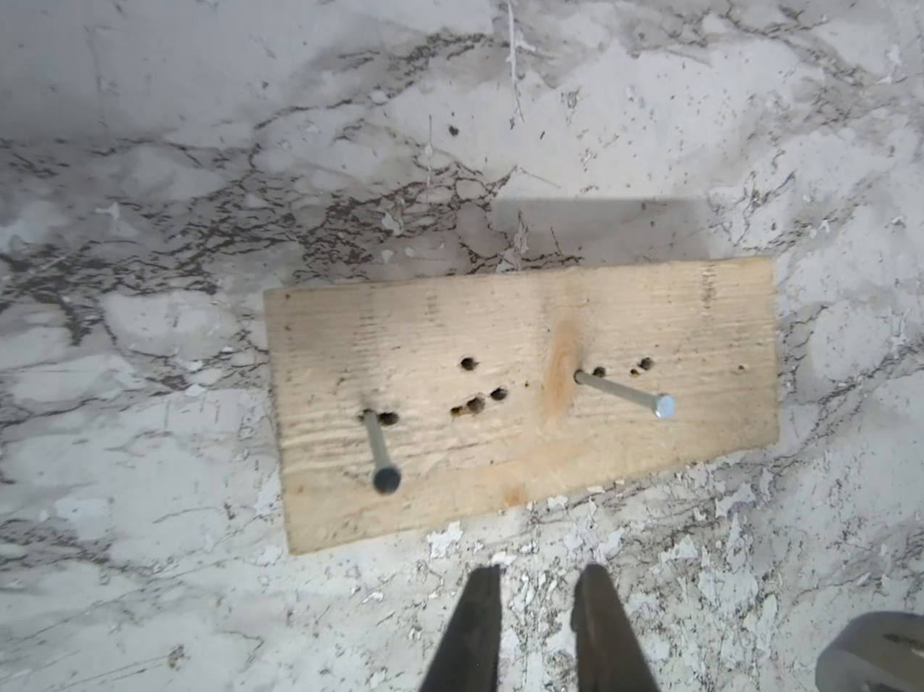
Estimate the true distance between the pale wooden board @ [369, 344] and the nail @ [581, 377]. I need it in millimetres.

Around 76mm.

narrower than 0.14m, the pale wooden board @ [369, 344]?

Yes.

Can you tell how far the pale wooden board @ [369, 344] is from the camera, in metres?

Depth: 0.158m.

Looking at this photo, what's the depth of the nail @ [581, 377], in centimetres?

18.1cm from the camera.

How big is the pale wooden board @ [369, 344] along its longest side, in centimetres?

19.7cm.

